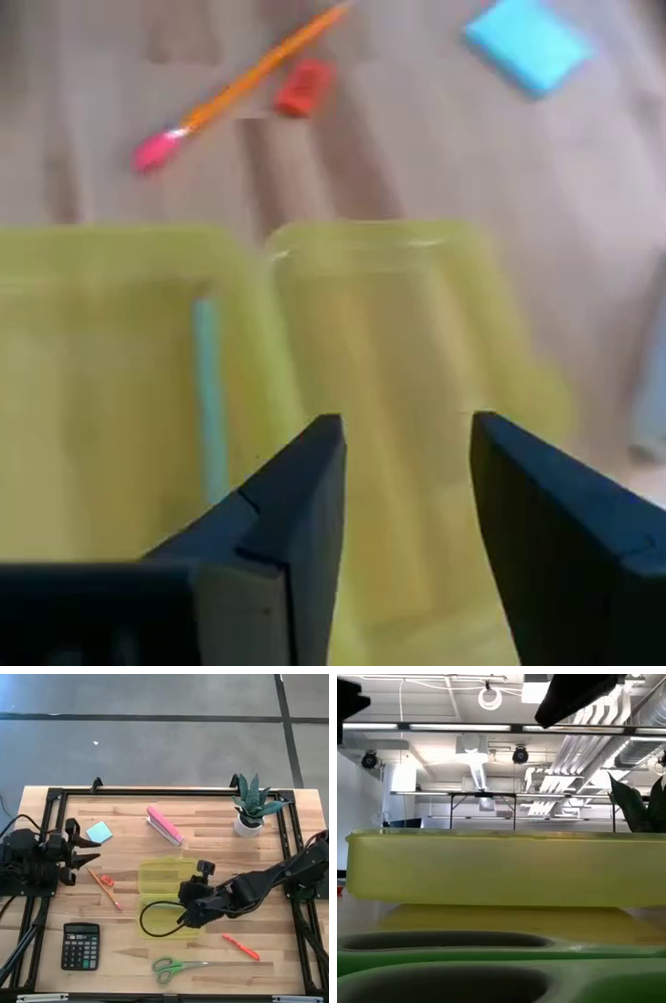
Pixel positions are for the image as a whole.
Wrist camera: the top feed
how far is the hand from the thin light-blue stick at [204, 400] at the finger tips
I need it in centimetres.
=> 18.8 centimetres.
